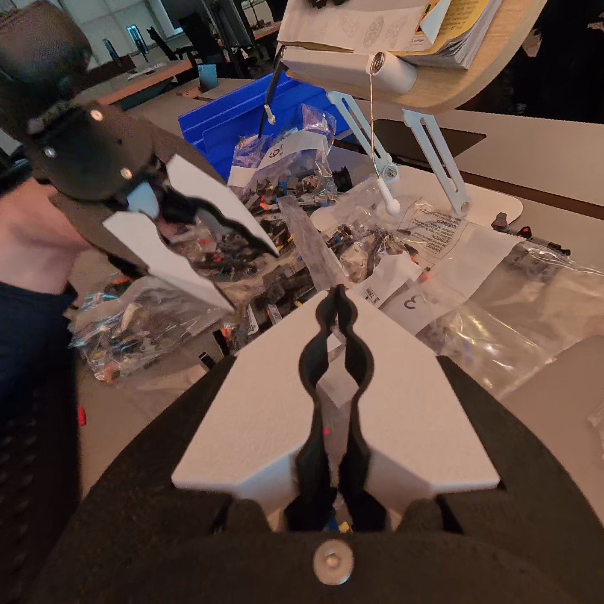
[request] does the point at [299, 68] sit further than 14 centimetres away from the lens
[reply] Yes
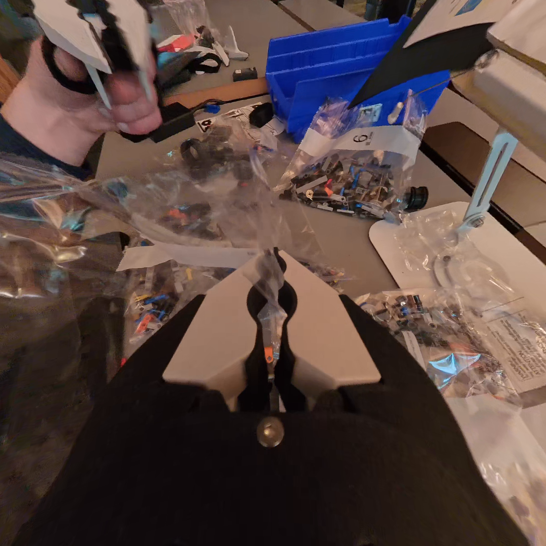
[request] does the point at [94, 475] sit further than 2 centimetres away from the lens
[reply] Yes
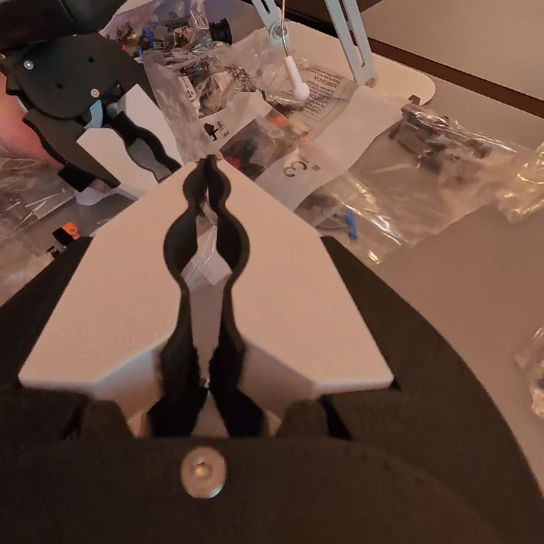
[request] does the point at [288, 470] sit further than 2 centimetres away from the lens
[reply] Yes
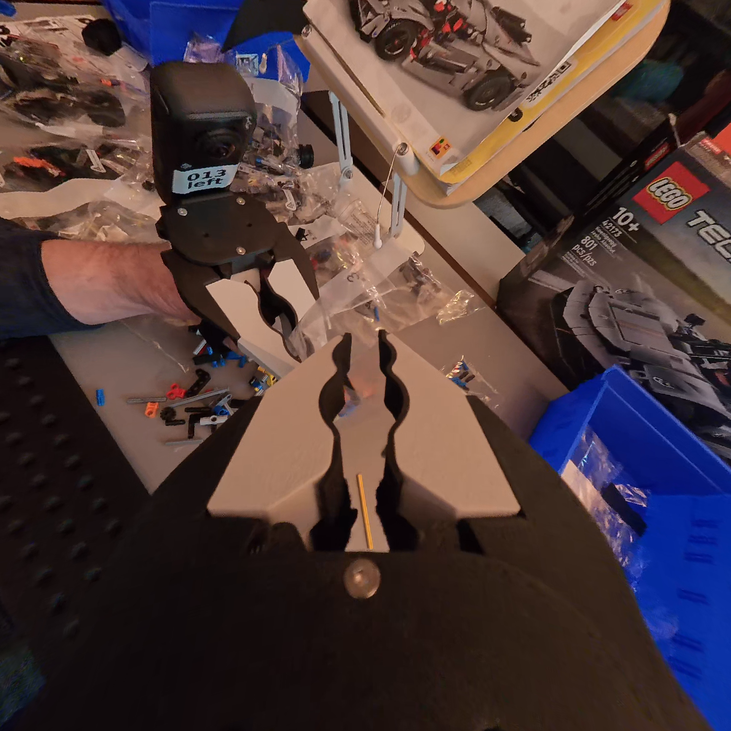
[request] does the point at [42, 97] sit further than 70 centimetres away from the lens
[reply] No
